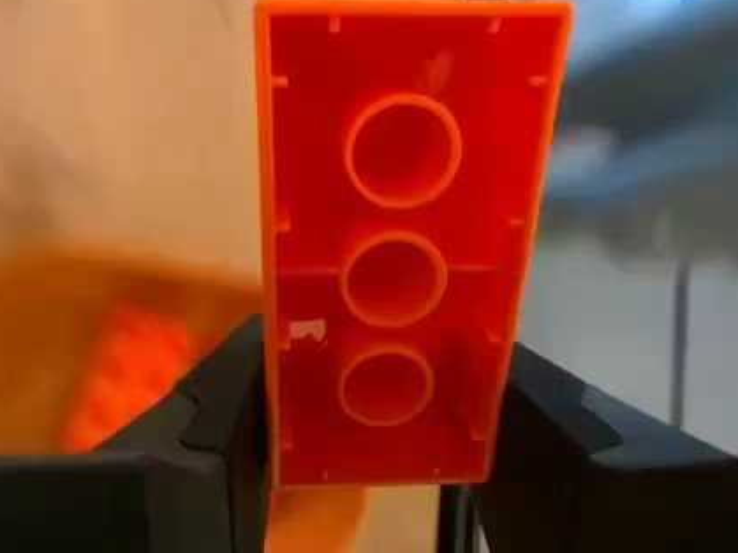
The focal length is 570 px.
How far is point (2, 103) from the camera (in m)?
0.23
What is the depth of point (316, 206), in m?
0.07
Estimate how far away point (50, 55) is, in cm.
24.1
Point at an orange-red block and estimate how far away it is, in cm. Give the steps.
Pixel: (407, 85)
Endpoints: (263, 243), (531, 243)
Size in the image = 531 - 263 = 268 px
True size: about 3.4 cm
Distance = focal length * true size / size in the image = 570 * 3.4 / 268 = 7.2 cm
